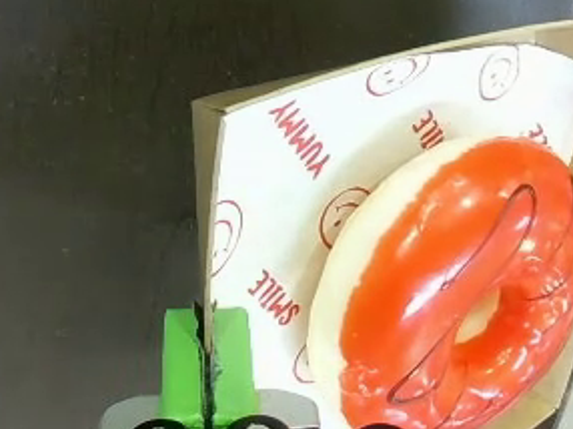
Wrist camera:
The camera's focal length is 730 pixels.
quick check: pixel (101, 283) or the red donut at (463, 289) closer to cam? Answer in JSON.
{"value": "red donut at (463, 289)"}
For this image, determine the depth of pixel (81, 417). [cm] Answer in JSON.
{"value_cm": 28.5}
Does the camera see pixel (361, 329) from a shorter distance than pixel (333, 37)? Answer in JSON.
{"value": true}
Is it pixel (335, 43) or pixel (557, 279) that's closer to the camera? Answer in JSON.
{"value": "pixel (557, 279)"}
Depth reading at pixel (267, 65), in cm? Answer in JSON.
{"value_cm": 22.9}
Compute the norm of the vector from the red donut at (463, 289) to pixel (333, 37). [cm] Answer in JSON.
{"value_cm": 9.8}
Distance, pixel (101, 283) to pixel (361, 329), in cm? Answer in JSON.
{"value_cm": 11.8}
